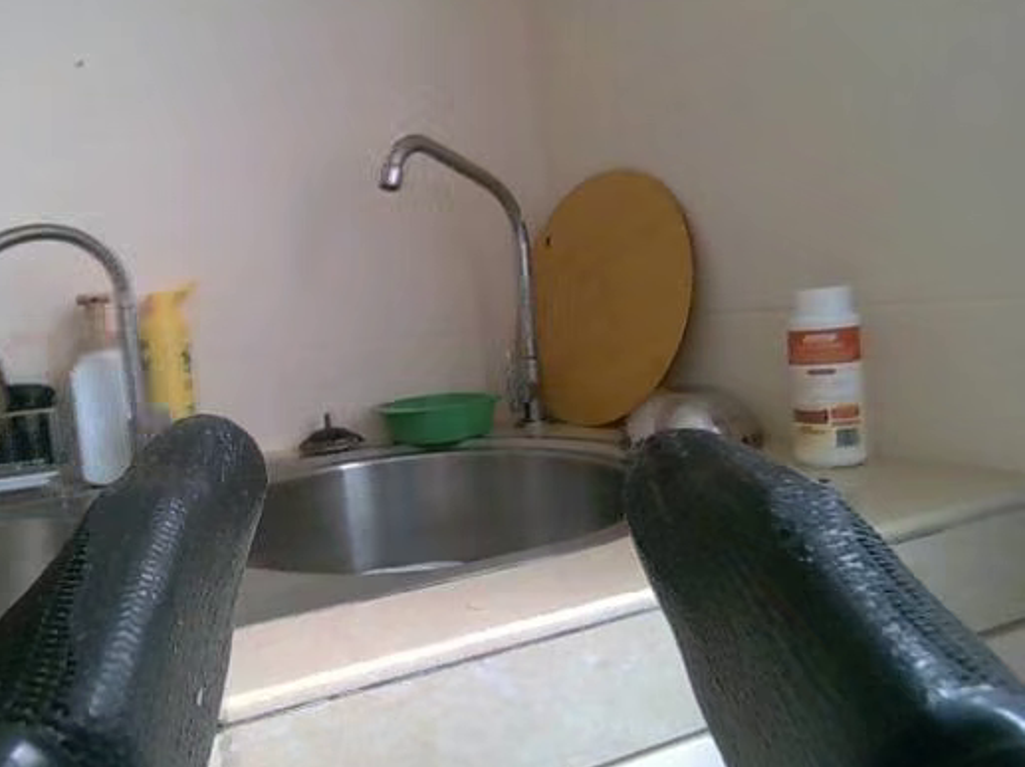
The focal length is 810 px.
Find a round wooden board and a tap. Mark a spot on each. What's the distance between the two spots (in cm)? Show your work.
Round wooden board: pixel (613, 256), depth ≈ 89.4 cm
Tap: pixel (524, 371), depth ≈ 95.1 cm
Difference in the image plane ≈ 15.6 cm
Depth difference = 95.1 - 89.4 = 5.7 cm
Distance = sqrt(difference in the image plane^2 + depth difference^2) = sqrt(15.6^2 + 5.7^2) = 16.6 cm
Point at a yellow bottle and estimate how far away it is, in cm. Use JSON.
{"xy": [163, 326], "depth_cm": 84.3}
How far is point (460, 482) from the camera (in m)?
0.860
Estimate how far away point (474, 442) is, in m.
0.881
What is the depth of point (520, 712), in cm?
37.9
